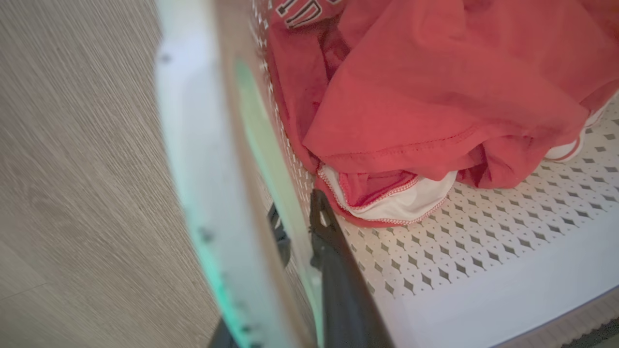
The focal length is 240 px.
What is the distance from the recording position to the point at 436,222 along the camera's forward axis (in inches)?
6.86

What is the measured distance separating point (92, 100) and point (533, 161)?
1.106 feet

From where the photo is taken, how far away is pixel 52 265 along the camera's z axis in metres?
0.24

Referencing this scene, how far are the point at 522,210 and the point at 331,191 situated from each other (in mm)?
139

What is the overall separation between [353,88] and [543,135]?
0.419 feet

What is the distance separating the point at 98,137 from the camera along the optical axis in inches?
7.80

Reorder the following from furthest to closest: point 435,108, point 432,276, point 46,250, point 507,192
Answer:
point 46,250 → point 507,192 → point 432,276 → point 435,108

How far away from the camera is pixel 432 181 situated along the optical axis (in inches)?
6.44

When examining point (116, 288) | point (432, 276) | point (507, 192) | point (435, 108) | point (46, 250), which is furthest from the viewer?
point (116, 288)

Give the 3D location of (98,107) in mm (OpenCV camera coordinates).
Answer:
(-174, -48, 190)

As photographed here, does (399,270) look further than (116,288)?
No

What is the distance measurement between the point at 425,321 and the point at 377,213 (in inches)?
2.58

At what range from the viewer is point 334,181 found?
15.8cm

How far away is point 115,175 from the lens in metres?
0.21

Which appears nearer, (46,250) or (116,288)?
(46,250)

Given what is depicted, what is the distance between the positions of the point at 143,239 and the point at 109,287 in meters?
0.09

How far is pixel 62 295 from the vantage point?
252mm

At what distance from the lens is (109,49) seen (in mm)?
179

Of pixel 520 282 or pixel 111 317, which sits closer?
pixel 520 282

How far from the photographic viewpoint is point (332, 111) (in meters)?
0.12

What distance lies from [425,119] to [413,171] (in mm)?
36

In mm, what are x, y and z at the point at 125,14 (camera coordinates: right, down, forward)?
(-137, -114, 172)

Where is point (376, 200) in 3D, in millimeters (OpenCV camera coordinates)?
(46, 23, 156)
